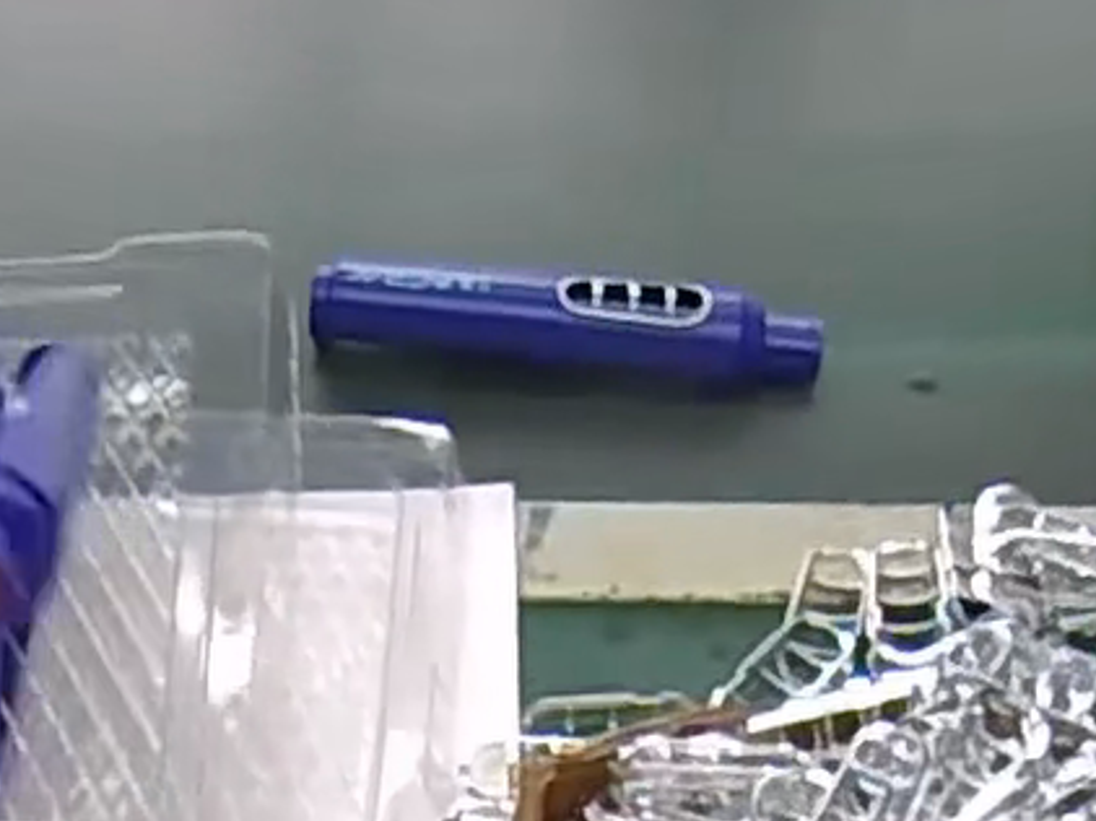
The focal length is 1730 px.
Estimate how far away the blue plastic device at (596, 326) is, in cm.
59.3
